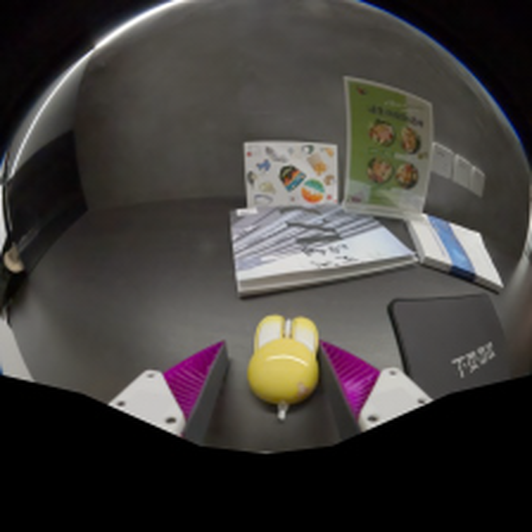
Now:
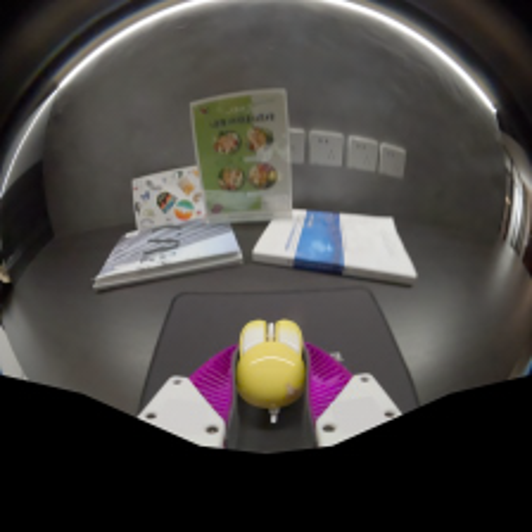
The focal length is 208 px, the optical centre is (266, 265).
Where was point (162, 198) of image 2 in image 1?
[287, 172]
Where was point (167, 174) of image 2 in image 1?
[295, 145]
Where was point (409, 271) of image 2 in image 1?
[499, 282]
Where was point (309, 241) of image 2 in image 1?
[450, 248]
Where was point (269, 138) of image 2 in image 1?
[418, 142]
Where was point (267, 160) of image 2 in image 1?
[413, 162]
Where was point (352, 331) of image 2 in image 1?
[490, 326]
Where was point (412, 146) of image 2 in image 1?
[489, 173]
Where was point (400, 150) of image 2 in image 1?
[482, 175]
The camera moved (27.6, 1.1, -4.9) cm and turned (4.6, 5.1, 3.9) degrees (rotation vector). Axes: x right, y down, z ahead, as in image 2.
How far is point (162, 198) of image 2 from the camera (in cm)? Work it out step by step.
Same point in image 1: (287, 172)
Lens distortion: too large to triangulate
Depth by eye ~ 49.2 cm
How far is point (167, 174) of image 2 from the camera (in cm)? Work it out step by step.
Same point in image 1: (295, 145)
Lens distortion: too large to triangulate
Depth by eye ~ 47.5 cm
